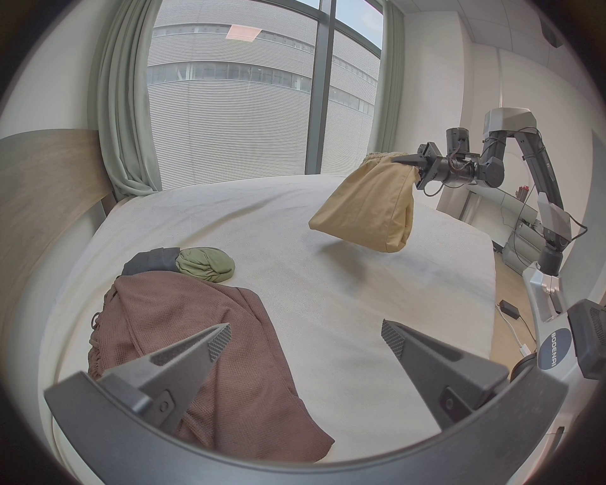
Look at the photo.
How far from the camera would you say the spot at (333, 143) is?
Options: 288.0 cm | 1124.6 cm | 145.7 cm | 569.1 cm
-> 145.7 cm
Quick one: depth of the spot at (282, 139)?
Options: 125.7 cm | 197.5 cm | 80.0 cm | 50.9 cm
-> 125.7 cm
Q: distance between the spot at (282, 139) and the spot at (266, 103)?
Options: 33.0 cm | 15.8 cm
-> 33.0 cm
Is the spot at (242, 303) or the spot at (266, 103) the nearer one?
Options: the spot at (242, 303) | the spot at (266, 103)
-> the spot at (242, 303)
